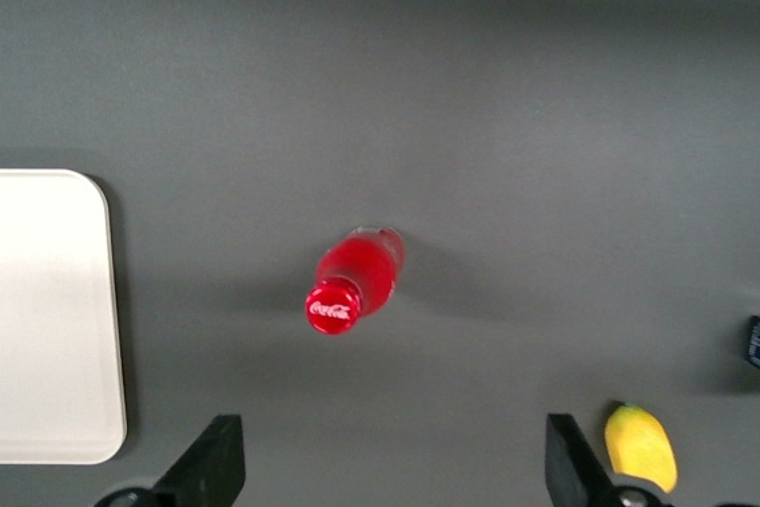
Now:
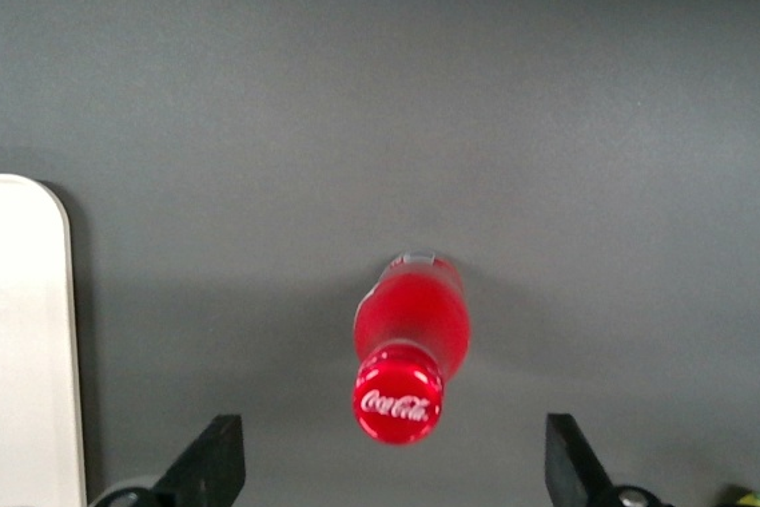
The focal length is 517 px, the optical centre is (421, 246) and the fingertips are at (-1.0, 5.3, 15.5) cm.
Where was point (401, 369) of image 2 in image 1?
[335, 291]
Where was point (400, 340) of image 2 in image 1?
[337, 275]
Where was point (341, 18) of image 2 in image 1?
[310, 47]
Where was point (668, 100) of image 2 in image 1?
[559, 109]
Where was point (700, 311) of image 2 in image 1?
[587, 268]
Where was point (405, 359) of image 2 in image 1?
[337, 284]
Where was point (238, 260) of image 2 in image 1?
[236, 233]
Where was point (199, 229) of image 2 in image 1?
[206, 210]
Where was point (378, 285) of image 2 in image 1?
[335, 246]
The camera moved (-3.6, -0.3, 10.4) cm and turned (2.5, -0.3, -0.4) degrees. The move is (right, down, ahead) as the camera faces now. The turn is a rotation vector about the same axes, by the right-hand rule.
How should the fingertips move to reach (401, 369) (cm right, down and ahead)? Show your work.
In image 1: (335, 291)
Lens distortion: small
With the camera's turn undone = (335, 291) rotated by (-2.5, 0.3, 0.4) degrees = (337, 313)
Parallax in x = 337 − 401 = -64 px
Pixels from centre = 337 − 421 = -84 px
Depth = (focal length × move right − pixels from centre × move ahead) ÷ parallax = (517 × (-3.6) − (-84) × 10.4) ÷ (-64) = (-1861.2 − (-873.6)) ÷ (-64) = -987.6 ÷ (-64) = 15.4 cm
Right of the camera = (x − centre x) × depth ÷ focal length = (401 − 421) × 15.4 ÷ 517 = -0.6 cm
Down from the camera = (y − centre y) × depth ÷ focal length = (369 − 246) × 15.4 ÷ 517 = 3.7 cm
Offset = (right, down, depth) − fingertips = (-0.6, 3.7, 15.4) − (-1.0, 5.3, 15.5) = (0.4, -1.6, -0.1) cm
Between the fingers? maybe
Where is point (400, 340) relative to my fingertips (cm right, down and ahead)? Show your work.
In image 1: (337, 275)
Lens distortion: small
With the camera's turn undone = (337, 275) rotated by (-2.5, 0.3, 0.4) degrees = (339, 297)
Parallax in x = 339 − 400 = -61 px
Pixels from centre = 339 − 421 = -82 px
Depth = (focal length × move right − pixels from centre × move ahead) ÷ parallax = (517 × (-3.6) − (-82) × 10.4) ÷ (-61) = (-1861.2 − (-852.8)) ÷ (-61) = -1008.4 ÷ (-61) = 16.5 cm
Right of the camera = (x − centre x) × depth ÷ focal length = (400 − 421) × 16.5 ÷ 517 = -0.7 cm
Down from the camera = (y − centre y) × depth ÷ focal length = (340 − 246) × 16.5 ÷ 517 = 3.0 cm
Offset = (right, down, depth) − fingertips = (-0.7, 3.0, 16.5) − (-1.0, 5.3, 15.5) = (0.3, -2.3, 1.0) cm
Between the fingers? no
